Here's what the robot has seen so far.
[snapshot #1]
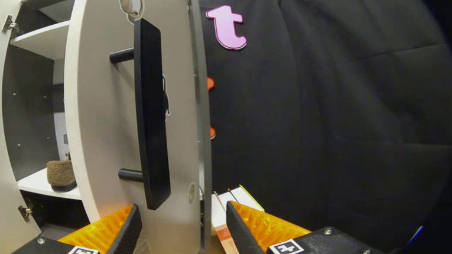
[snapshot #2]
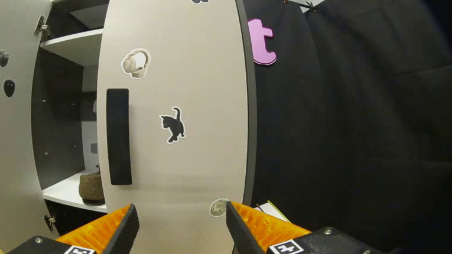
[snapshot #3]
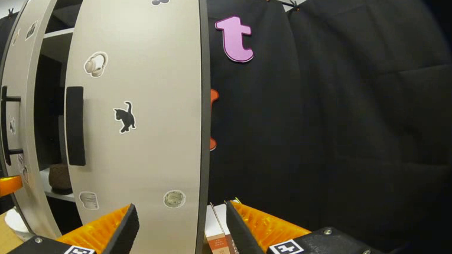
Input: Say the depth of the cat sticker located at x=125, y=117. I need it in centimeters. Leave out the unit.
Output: 28.0
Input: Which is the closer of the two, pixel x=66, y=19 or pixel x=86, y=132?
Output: pixel x=86, y=132
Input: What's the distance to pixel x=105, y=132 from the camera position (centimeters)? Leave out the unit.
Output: 26.8
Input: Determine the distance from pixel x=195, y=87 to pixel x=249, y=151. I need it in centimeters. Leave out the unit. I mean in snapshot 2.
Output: 15.0
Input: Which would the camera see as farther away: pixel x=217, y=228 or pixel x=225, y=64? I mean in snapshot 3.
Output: pixel x=225, y=64
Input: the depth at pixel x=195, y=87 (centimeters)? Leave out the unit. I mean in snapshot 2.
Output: 28.4
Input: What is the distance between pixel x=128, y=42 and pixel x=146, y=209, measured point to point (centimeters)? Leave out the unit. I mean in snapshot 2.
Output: 32.0
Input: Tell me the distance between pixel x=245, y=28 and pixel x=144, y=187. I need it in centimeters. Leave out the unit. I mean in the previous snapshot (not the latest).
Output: 37.4
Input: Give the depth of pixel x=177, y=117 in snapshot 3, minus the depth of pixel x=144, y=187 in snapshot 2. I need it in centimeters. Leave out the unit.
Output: 5.3
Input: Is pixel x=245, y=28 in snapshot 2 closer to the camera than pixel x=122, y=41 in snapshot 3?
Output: No
